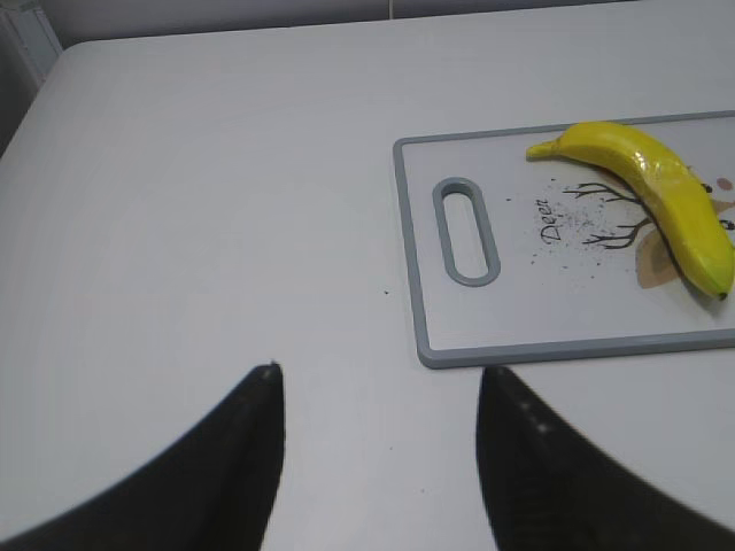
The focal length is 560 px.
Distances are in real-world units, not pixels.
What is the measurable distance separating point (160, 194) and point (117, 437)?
0.22m

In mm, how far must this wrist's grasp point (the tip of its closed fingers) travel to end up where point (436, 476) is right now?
234

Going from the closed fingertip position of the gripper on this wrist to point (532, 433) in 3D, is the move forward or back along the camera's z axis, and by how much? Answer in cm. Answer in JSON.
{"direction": "back", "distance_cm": 3.1}

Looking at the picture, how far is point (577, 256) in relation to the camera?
0.41 metres

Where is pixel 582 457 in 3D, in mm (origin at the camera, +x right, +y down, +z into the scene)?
(31, 29, 83)

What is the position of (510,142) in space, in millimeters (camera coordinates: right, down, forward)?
(123, -102, 499)

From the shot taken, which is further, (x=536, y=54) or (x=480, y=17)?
(x=480, y=17)

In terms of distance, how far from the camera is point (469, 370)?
37.2 cm

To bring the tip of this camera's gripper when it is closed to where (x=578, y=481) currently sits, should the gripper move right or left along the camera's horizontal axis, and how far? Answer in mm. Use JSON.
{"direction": "right", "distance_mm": 26}

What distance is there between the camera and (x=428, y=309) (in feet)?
1.30

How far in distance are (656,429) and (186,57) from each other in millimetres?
572

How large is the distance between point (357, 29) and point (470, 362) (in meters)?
0.44

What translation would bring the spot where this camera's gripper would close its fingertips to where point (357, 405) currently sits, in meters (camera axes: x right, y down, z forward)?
(-0.011, 0.062, 0.240)

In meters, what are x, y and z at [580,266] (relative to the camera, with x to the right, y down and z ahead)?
(0.152, 0.006, 0.409)

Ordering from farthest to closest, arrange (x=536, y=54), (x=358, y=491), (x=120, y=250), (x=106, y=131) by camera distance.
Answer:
(x=536, y=54) > (x=106, y=131) > (x=120, y=250) > (x=358, y=491)

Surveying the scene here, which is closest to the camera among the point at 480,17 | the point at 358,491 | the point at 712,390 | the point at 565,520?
the point at 565,520

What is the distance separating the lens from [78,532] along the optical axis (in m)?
0.06

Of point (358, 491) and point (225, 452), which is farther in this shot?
point (358, 491)

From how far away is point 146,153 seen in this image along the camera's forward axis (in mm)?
529

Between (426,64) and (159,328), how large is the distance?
1.241ft

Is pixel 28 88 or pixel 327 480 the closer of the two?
pixel 327 480

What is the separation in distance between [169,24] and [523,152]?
0.44 metres

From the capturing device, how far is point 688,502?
12.40 inches

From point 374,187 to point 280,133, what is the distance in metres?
0.12

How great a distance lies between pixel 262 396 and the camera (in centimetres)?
10.0

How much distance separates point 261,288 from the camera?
0.42m

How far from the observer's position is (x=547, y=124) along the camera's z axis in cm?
51.8
